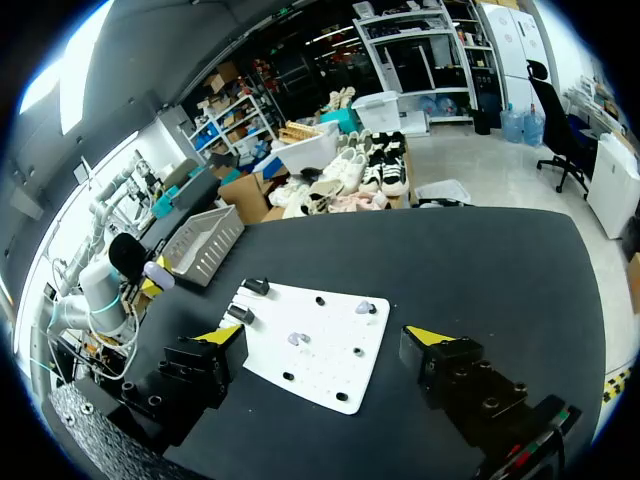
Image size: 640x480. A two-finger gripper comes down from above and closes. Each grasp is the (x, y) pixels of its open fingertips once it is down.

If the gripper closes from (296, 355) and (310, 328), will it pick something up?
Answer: Yes

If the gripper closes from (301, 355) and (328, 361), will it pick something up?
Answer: No

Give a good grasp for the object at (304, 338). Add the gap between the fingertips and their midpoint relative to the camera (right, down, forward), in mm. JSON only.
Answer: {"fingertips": [[296, 361], [305, 323]], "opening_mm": 57, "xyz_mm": [-32, 125, 269]}

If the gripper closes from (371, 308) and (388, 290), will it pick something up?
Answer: No

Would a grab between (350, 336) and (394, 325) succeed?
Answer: No

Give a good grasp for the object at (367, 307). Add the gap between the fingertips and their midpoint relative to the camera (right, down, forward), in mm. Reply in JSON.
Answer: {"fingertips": [[347, 321], [388, 307]], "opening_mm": 57, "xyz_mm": [55, 82, 259]}

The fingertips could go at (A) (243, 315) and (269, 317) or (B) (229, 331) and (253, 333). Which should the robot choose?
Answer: A

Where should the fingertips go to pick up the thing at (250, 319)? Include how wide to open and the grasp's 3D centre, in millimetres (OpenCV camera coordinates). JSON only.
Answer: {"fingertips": [[248, 329], [259, 311]], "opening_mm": 37, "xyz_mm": [-118, 116, 326]}

